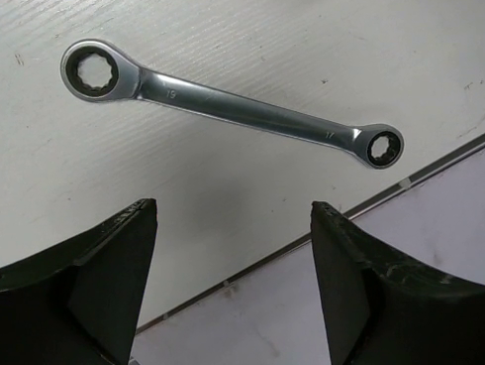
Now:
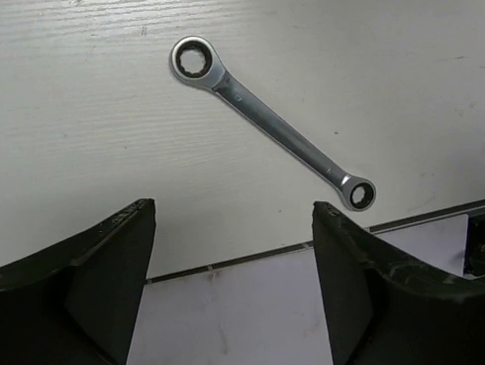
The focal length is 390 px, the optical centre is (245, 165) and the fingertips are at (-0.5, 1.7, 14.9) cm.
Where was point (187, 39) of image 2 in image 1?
[72, 48]
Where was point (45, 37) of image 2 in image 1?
out of view
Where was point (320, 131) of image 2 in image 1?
[301, 87]
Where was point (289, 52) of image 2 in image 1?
[218, 2]
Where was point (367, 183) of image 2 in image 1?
[388, 131]
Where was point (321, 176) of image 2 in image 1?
[320, 143]
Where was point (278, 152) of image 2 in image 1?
[254, 135]
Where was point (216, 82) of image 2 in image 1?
[134, 88]
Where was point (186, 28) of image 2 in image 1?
[68, 32]
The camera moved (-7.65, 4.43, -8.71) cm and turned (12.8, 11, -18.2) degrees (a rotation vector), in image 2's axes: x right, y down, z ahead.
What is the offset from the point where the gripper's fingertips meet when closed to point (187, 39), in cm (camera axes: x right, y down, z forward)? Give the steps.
Match in image 1: (72, 48)
Lens distortion: small
With the camera's turn undone = (72, 48) rotated by (-12.8, -11, 18.2) degrees = (23, 69)
Shift in x = 23 − 187 = -164 px
Pixels from centre = 23 − 245 = -222 px
Depth = (focal length × move right − pixels from centre × move ahead) / shift = (390 × (-7.65) − (-222) × (-8.71)) / (-164) = (-2983.5 − 1933.62) / (-164) = -4917.12 / (-164) = 30.0 cm
Right of the camera = (x − centre x) × depth / focal length = (187 − 245) × 30.0 / 390 = -4.5 cm
Down from the camera = (y − centre y) × depth / focal length = (39 − 165) × 30.0 / 390 = -9.7 cm
From the fingertips = (right, down, depth) − fingertips = (-4.5, -9.7, 30.0) − (-0.5, 1.7, 14.9) = (-4.0, -11.4, 15.1) cm
Between the fingers? no
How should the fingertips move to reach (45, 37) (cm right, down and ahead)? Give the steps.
Match in image 1: out of view, so can't triangulate
Depth ≈ 27.8 cm
Right of the camera ≈ -14.5 cm
Down from the camera ≈ -9.2 cm
From the fingertips = (right, down, depth) − fingertips = (-14.5, -9.2, 27.8) − (-0.5, 1.7, 14.9) = (-14.0, -10.9, 12.9) cm
Between the fingers? no
